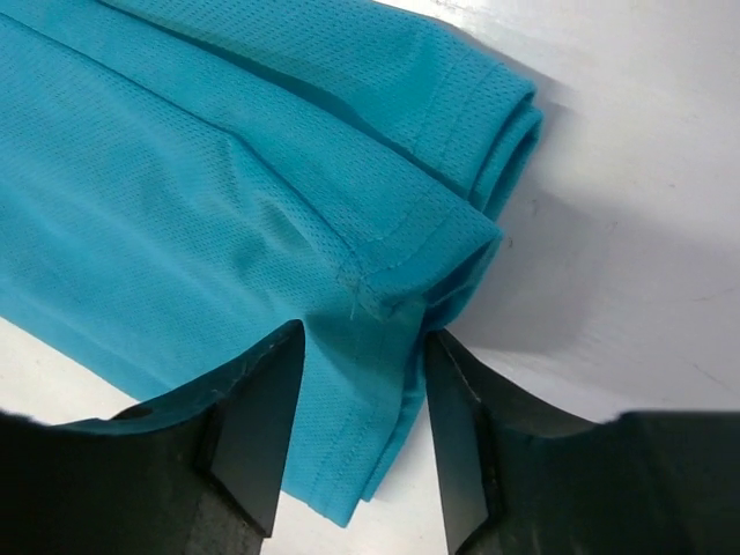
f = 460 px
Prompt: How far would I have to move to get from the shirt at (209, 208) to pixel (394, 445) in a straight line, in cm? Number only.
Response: 10.3

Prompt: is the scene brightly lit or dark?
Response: Brightly lit

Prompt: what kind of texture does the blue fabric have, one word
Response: Mesh

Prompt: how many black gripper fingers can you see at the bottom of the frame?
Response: There are two black gripper fingers.

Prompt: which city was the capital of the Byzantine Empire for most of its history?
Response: Constantinople was its capital for most of its history.

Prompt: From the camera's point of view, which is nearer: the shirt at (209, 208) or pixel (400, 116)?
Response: pixel (400, 116)

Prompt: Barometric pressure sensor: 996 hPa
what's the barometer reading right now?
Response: 996 hPa

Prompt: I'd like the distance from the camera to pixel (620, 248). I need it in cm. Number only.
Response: 11.5

